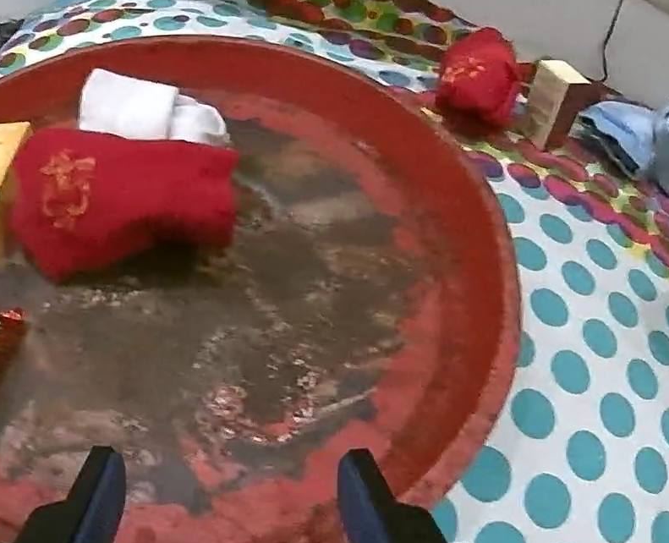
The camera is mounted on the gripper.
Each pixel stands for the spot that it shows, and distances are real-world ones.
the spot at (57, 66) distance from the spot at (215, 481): 27 cm
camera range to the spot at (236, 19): 38 cm
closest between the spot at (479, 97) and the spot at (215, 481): the spot at (215, 481)
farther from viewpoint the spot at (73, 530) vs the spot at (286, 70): the spot at (286, 70)
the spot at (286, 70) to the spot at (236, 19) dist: 11 cm
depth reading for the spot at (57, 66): 28 cm
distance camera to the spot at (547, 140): 35 cm
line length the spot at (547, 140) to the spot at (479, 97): 7 cm
